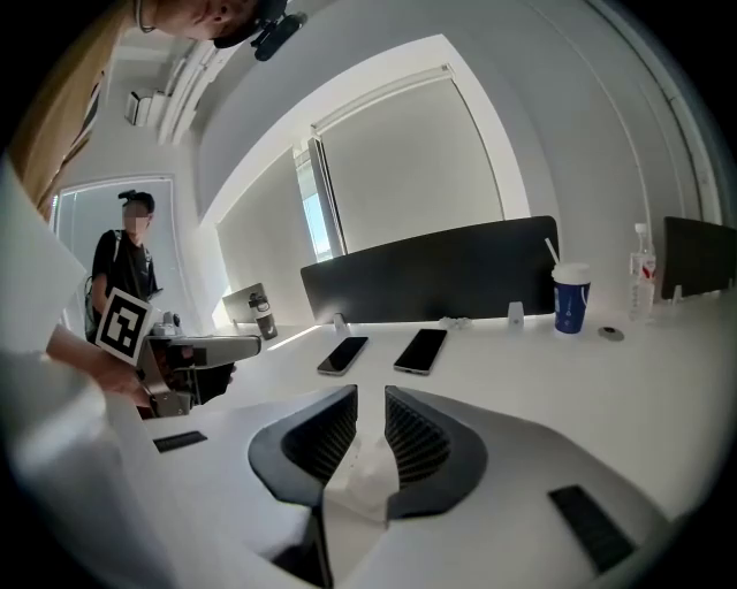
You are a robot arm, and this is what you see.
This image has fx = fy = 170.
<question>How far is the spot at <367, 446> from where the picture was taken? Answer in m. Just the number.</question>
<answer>0.190</answer>
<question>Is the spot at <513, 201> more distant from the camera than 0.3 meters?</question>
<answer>yes</answer>
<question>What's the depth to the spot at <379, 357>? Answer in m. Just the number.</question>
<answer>0.399</answer>
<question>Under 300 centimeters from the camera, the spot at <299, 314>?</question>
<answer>yes</answer>
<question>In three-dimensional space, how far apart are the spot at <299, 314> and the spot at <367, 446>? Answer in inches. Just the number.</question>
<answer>38.0</answer>
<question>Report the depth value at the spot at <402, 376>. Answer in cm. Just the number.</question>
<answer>31.4</answer>
